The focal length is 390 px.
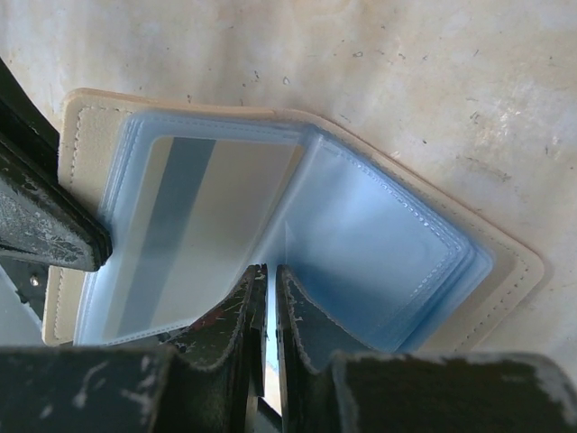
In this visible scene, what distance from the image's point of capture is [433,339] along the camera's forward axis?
0.412ft

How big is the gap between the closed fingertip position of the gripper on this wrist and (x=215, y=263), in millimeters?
21

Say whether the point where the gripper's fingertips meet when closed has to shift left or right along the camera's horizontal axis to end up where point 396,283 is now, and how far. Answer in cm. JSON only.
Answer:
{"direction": "right", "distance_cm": 4.1}

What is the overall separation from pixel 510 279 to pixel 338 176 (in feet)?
0.196

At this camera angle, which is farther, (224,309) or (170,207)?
(170,207)

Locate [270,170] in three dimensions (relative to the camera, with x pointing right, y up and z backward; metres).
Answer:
(-0.006, 0.016, -0.136)

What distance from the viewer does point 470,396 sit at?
0.032 metres

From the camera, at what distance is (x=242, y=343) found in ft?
0.282

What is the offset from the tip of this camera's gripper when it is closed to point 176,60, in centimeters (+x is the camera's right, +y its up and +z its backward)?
(-4.3, 9.1, -2.4)

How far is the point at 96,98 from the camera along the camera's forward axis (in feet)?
0.324

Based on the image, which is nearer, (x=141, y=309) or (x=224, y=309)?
(x=224, y=309)

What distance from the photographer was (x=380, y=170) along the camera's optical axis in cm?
12.7

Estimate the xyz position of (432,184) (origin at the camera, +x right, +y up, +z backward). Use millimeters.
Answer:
(43, 10, -118)

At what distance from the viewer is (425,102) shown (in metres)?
0.115

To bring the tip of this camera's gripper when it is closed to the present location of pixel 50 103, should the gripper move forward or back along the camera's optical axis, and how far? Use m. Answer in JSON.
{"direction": "forward", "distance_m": 0.099}

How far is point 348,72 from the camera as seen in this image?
5.01 inches

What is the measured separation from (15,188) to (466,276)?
0.124 m

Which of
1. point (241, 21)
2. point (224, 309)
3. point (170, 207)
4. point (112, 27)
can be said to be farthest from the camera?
point (112, 27)

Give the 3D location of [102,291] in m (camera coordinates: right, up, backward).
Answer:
(-0.062, -0.025, -0.129)

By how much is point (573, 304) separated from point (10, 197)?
0.148 meters

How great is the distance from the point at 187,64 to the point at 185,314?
0.350 feet

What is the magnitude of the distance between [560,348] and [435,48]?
0.295 feet

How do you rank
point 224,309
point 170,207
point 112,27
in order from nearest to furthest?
point 224,309 → point 170,207 → point 112,27

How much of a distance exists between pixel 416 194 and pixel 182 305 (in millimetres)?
97

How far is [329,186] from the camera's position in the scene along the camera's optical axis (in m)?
0.135

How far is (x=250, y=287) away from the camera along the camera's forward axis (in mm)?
116
